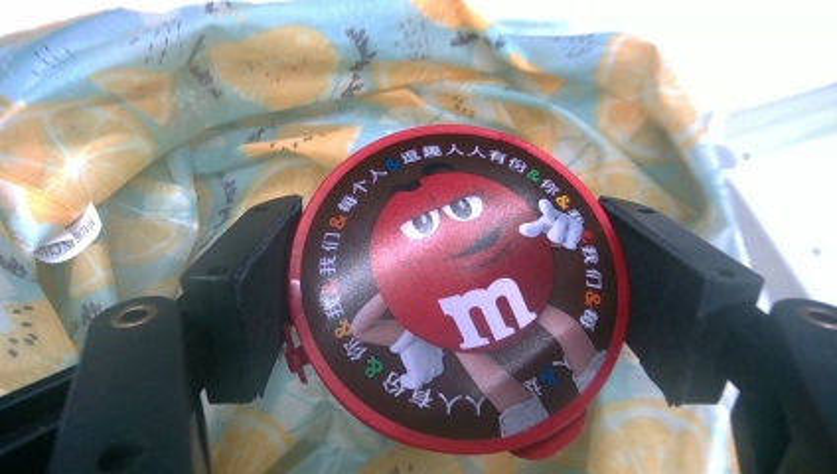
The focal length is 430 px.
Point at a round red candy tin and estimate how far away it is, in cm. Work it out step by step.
Pixel: (460, 281)
Endpoints: (290, 284), (625, 294)
Span in the image = √((625 − 290)² + (294 − 284)²) = 335 px
Real span ≈ 6.4 cm
Distance from the camera = focal length × real span ÷ span in the image = 430 × 6.4 ÷ 335 = 8.2 cm
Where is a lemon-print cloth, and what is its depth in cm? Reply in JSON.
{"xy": [184, 113], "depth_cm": 15.7}
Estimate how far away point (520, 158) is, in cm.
9.3
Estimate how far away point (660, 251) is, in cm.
8.0
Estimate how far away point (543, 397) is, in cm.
7.3
